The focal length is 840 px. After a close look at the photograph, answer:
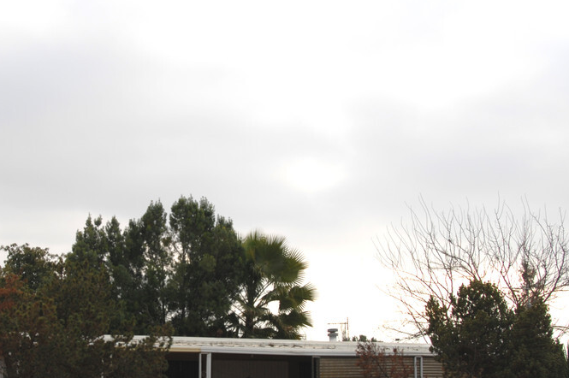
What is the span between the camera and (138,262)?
35.3m

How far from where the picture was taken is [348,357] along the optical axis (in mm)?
21506

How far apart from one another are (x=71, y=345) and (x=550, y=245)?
18.2 m

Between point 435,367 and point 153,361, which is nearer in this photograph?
point 153,361

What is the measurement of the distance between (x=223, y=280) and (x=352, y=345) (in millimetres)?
13018

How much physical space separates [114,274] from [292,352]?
15.4 metres

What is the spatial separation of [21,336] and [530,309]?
460 inches

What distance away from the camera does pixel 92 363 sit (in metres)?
15.9

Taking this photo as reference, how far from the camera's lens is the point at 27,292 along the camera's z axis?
1718cm

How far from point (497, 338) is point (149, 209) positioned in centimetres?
1943

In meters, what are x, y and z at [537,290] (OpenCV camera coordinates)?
(8.01, 3.27, 27.54)

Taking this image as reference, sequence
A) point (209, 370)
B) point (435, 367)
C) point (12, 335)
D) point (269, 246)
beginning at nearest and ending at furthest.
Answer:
point (12, 335), point (209, 370), point (435, 367), point (269, 246)

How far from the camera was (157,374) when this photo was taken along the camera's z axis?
1696 centimetres

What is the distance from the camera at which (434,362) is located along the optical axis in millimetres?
22564

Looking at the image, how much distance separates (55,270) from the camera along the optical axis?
58.9 feet

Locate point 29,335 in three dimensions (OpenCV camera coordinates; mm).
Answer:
(-4859, 2796, 15434)

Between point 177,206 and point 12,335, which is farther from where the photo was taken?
point 177,206

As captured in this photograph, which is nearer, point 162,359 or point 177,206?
point 162,359

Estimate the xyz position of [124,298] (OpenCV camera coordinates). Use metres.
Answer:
(-6.67, 4.59, 34.28)

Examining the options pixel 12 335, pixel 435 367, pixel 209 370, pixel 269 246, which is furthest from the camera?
pixel 269 246

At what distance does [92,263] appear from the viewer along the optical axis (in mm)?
34033

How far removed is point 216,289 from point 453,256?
33.0 ft

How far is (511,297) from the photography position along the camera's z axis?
1106 inches
